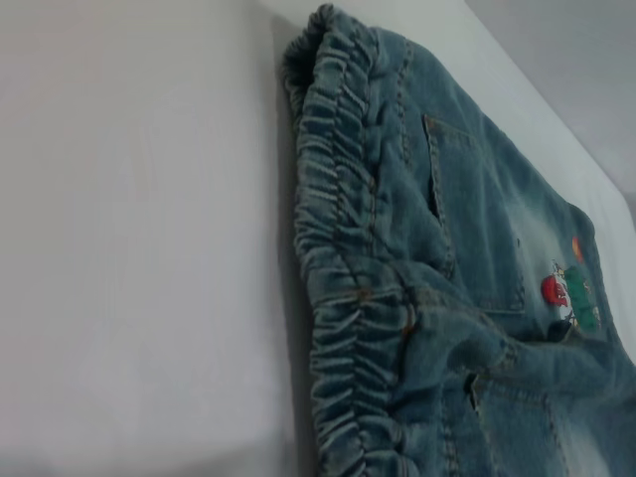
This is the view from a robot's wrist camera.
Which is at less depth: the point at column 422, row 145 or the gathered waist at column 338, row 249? gathered waist at column 338, row 249
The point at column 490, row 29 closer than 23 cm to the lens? nope
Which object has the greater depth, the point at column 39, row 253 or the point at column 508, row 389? point at column 508, row 389
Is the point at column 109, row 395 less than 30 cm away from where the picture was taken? yep
